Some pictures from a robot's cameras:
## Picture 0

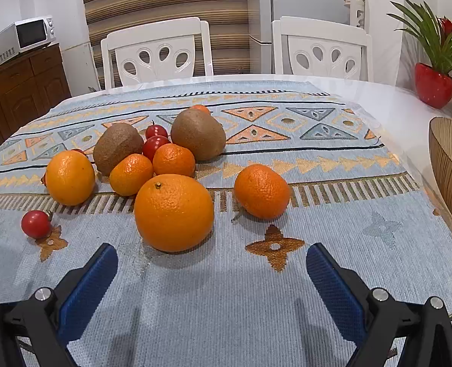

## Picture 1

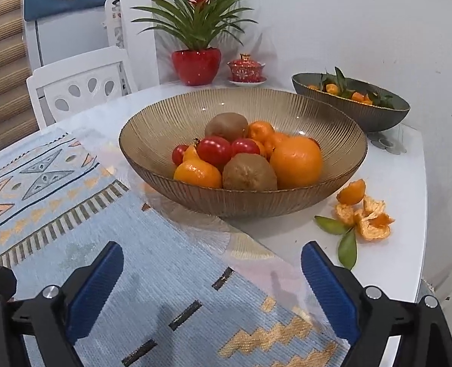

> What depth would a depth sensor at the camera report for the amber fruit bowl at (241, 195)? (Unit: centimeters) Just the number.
14.5
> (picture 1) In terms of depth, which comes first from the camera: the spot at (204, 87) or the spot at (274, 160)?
spot at (274, 160)
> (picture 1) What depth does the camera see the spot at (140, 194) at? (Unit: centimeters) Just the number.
23.4
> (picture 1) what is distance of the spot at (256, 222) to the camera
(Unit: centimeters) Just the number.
21.9
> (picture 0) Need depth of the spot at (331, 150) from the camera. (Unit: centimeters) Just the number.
26.0
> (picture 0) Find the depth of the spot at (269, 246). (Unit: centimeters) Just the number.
16.9
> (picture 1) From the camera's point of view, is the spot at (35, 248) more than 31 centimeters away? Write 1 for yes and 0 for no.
0
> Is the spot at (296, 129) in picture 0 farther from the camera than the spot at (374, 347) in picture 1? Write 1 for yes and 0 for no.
1
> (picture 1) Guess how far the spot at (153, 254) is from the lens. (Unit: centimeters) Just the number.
17.0
